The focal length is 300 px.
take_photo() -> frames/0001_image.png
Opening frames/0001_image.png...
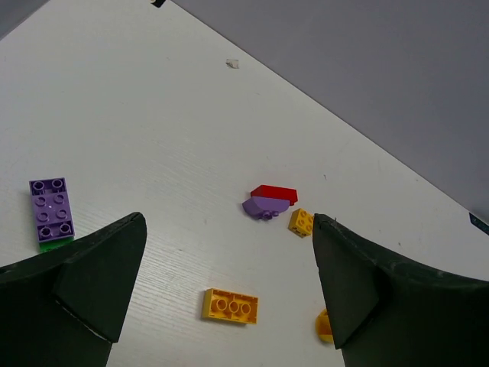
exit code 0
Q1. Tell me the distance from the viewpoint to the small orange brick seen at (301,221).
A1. 458 mm.

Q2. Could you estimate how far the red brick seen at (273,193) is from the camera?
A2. 435 mm.

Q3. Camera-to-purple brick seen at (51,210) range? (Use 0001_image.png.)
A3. 295 mm.

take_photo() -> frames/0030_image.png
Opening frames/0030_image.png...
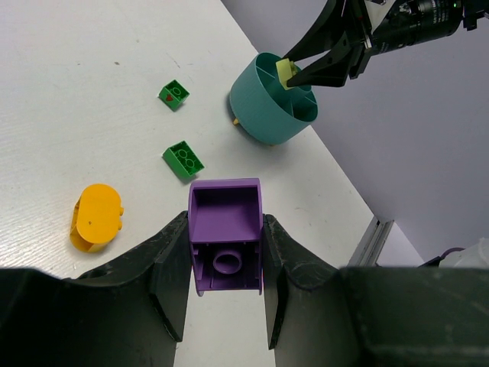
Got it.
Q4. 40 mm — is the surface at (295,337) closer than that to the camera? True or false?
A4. False.

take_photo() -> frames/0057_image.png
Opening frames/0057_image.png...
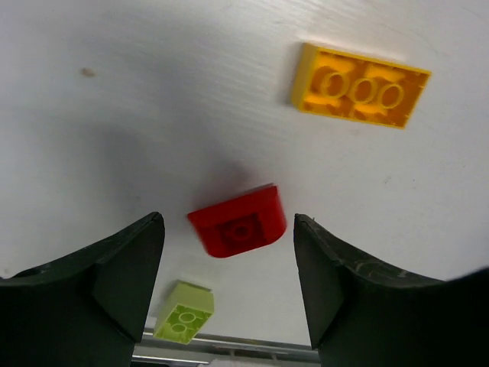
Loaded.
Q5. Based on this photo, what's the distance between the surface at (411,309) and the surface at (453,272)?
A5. 300 mm.

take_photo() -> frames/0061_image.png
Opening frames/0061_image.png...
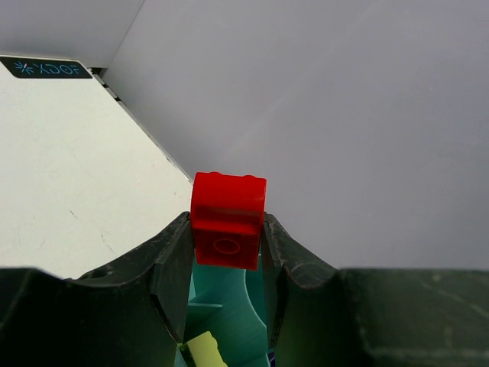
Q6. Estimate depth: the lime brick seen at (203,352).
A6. 174 mm.

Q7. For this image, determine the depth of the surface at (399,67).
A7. 347 mm.

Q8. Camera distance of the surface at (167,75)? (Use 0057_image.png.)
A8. 158 mm.

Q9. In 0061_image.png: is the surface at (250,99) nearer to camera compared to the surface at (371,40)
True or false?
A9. False.

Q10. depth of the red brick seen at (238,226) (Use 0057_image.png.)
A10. 196 mm.

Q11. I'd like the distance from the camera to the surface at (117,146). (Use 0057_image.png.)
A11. 175 mm.

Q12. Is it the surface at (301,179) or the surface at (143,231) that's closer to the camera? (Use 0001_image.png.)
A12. The surface at (143,231).

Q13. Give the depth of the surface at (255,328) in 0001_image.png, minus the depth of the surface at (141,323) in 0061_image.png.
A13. 312 mm.

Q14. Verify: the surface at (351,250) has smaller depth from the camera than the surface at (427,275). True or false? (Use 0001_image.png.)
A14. False.

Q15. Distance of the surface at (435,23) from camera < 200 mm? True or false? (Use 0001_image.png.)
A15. False.

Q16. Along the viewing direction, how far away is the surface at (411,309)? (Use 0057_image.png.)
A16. 49 mm.

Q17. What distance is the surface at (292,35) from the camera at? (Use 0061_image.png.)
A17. 379 mm.

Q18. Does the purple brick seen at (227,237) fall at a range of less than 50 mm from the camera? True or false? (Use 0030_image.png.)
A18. False.

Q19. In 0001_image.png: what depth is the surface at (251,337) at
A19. 372 mm.

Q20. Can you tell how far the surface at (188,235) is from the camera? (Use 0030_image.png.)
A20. 128 mm.

